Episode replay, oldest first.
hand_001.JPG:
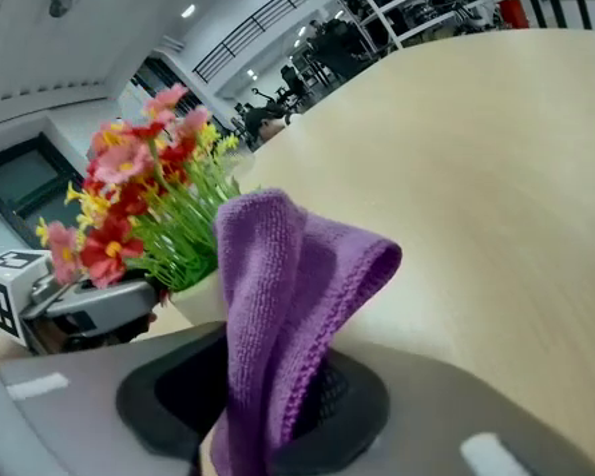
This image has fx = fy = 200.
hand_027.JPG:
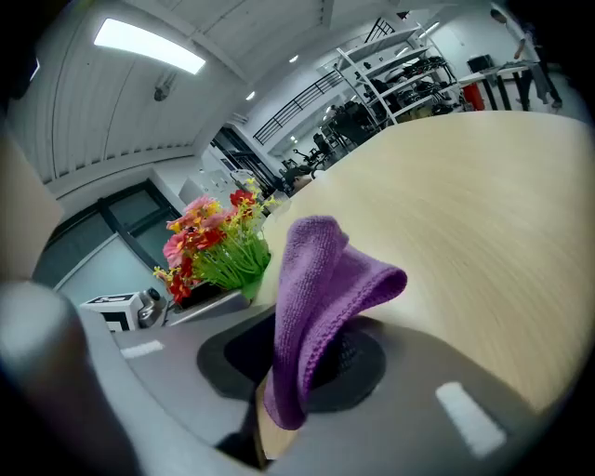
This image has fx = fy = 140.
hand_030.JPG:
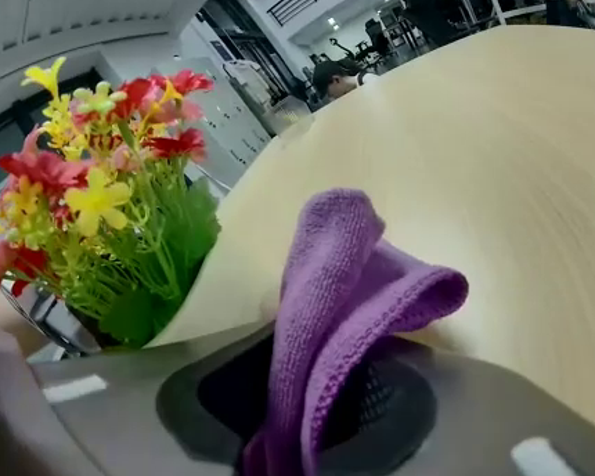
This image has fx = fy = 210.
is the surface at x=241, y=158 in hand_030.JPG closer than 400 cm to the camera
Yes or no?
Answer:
yes
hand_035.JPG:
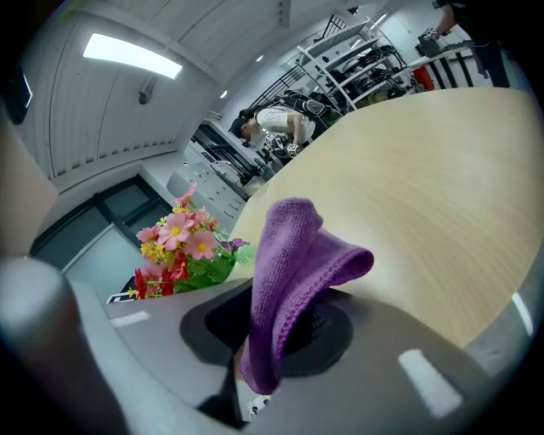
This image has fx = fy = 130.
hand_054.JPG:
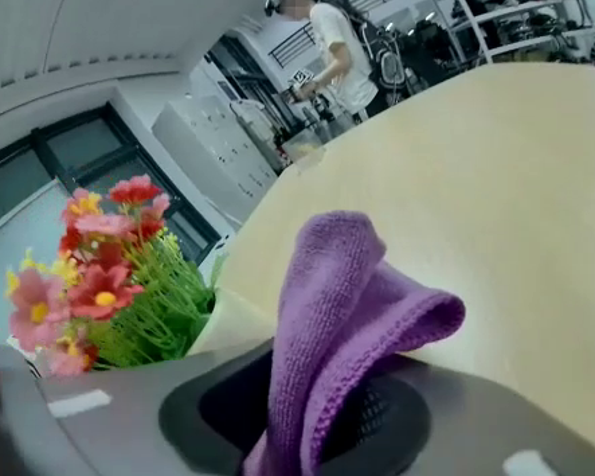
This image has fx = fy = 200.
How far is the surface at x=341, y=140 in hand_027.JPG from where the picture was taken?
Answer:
approx. 457 cm
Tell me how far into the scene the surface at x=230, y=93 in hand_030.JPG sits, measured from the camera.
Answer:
approx. 211 cm
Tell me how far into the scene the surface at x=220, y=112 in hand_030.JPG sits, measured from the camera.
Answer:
approx. 190 cm
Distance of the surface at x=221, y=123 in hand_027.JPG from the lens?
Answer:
approx. 227 cm
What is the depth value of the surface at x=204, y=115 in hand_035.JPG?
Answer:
approx. 231 cm
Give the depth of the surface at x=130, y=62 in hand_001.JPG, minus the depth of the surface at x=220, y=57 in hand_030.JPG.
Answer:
-114 cm
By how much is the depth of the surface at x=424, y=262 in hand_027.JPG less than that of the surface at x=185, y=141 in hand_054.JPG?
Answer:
168 cm
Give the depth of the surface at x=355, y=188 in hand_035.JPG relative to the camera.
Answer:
approx. 23 cm
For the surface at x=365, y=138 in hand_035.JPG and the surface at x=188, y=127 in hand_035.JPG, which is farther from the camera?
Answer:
the surface at x=188, y=127 in hand_035.JPG
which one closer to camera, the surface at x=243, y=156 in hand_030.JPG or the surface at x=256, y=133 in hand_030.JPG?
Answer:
the surface at x=243, y=156 in hand_030.JPG
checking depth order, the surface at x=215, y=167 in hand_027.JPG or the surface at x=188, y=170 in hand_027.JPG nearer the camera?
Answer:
the surface at x=188, y=170 in hand_027.JPG
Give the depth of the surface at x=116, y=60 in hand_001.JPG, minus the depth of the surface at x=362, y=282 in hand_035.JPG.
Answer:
138 cm
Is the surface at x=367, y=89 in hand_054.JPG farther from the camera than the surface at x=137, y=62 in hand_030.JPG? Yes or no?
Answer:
no
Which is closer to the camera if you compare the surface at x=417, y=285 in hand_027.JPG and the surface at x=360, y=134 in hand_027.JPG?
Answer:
the surface at x=417, y=285 in hand_027.JPG
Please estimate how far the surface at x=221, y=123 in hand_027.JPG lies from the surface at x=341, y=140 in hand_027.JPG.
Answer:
approx. 420 cm
